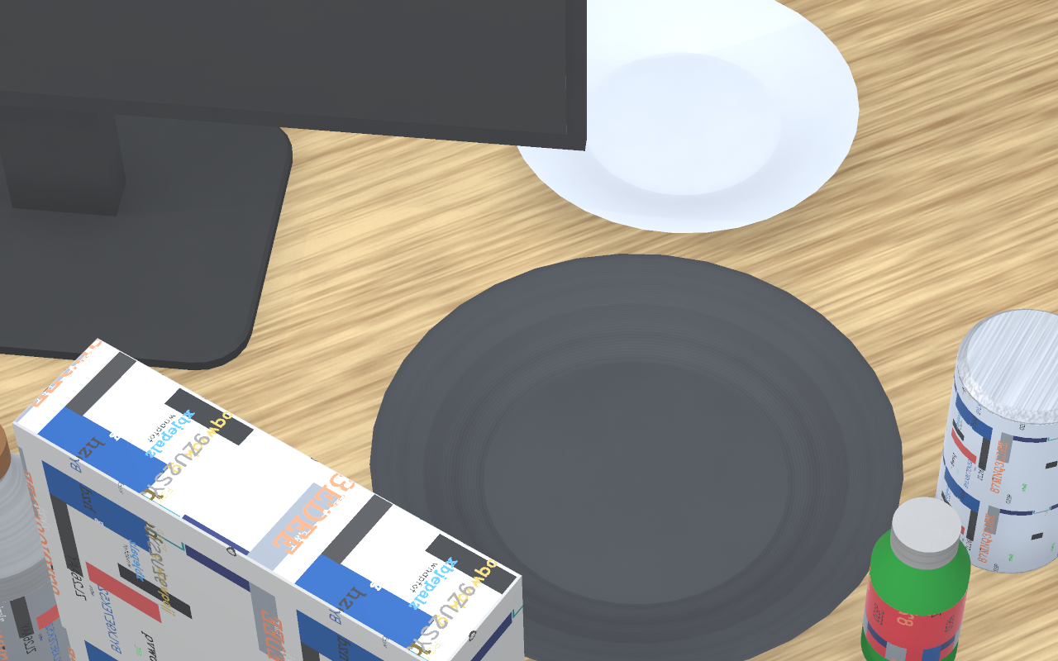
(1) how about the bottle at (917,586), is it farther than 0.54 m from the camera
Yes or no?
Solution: Yes
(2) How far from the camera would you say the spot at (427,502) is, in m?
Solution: Approx. 1.38 m
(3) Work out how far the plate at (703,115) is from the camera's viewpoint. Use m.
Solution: Approx. 1.56 m
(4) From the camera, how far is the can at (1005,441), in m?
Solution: Approx. 1.29 m
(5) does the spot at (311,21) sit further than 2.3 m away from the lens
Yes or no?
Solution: No
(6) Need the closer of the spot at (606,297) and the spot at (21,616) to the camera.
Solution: The spot at (21,616)
